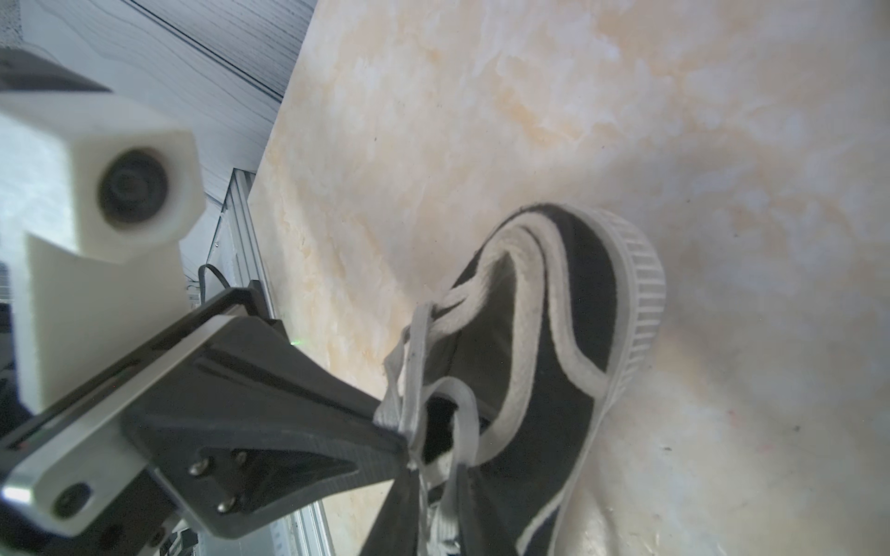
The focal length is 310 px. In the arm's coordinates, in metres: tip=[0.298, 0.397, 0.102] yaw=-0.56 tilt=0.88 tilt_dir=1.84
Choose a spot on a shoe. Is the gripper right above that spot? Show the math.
Shoe: pixel (517, 357)
Spot straight below the gripper: (553, 413)
Error right in the picture ≈ 0.021 m, after correcting for the viewing angle (in raw pixels, the point is left of the landing spot)
Error up in the picture ≈ 0.033 m
Picture right, in the arm's axes = (cos(yaw), sin(yaw)) = (cos(-0.56), sin(-0.56)) = (0.847, -0.531)
Picture up, in the arm's axes = (-sin(yaw), cos(yaw)) = (0.531, 0.847)
Move = error right × picture right + error up × picture up = 0.021 × (0.847, -0.531) + 0.033 × (0.531, 0.847) = (0.035, 0.017) m
Goal = tip + move = (0.298, 0.397) + (0.035, 0.017) = (0.333, 0.414) m
Length of the move = √(0.035² + 0.017²) = 0.039 m
Lined up (within 0.02 m)? 0.039 ≥ 0.02, so no
